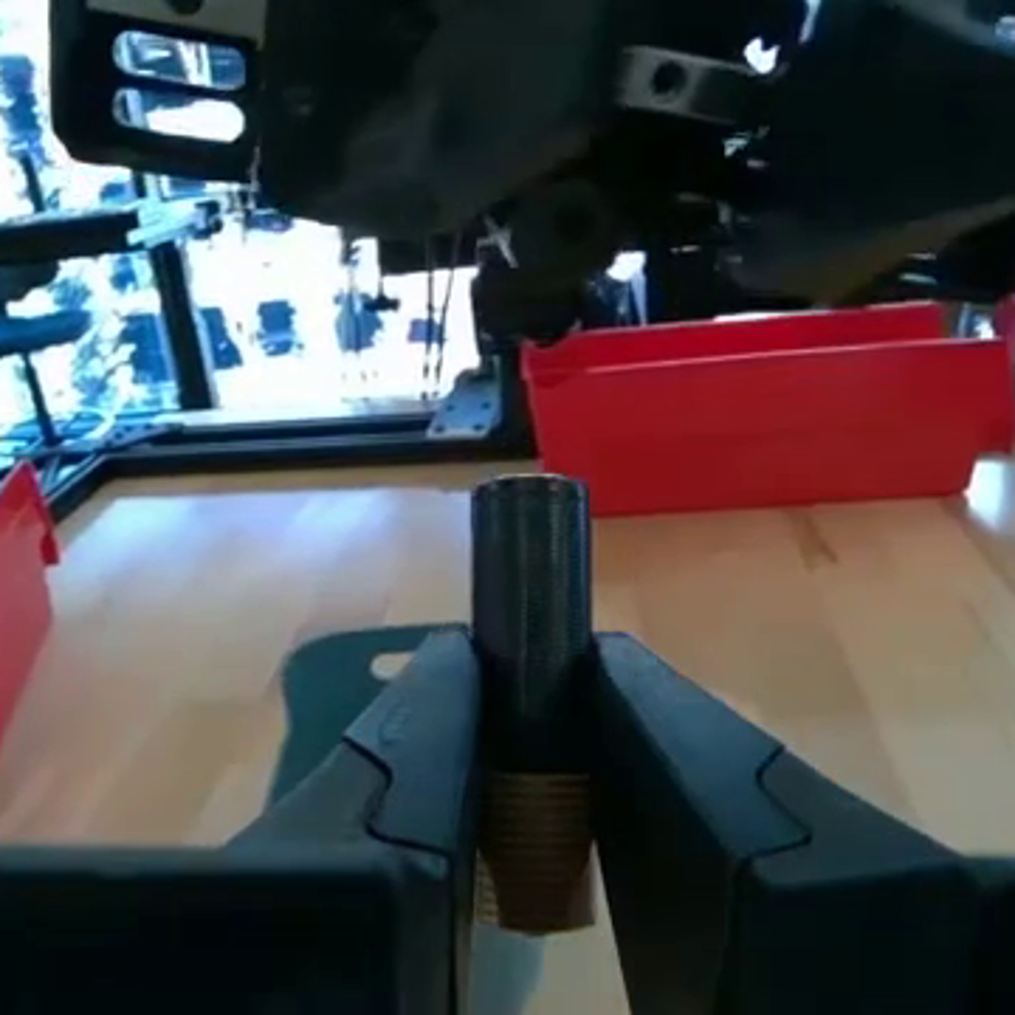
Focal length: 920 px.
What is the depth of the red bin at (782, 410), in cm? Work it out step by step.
Actual size ≈ 28.9 cm
Edge pixels: (537, 426), (1013, 393)
Apparent size = sqrt((1013 - 537)^2 + (426 - 393)^2) = 477 px
Depth = focal length * actual size / apparent size = 920 * 28.9 / 477 = 55.7 cm
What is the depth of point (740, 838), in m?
0.060
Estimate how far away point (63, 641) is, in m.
0.561
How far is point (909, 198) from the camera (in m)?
0.115
